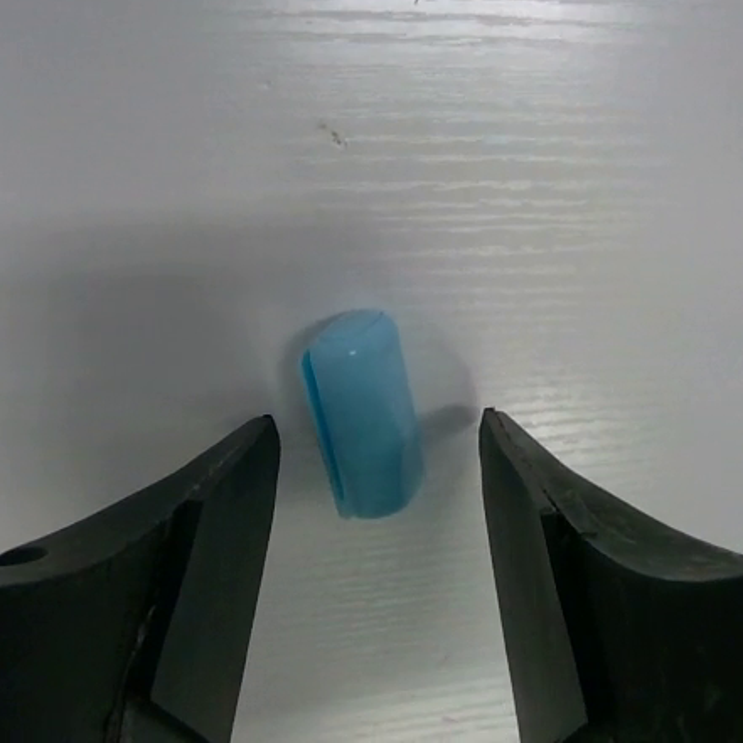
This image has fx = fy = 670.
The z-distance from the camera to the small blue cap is 14.1 cm.
